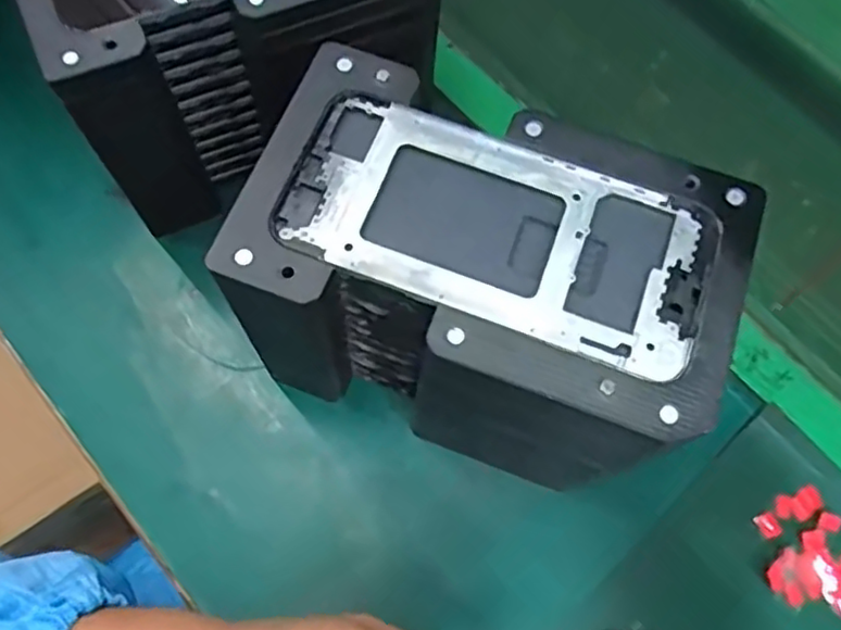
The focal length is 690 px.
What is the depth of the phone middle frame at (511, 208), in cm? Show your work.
Edges: (303, 160), (702, 304)
Real size ≈ 16.1 cm
Apparent size = √((702 − 303)² + (304 − 160)²) = 424 px
Depth = focal length × real size ÷ apparent size = 690 × 16.1 ÷ 424 = 26.2 cm
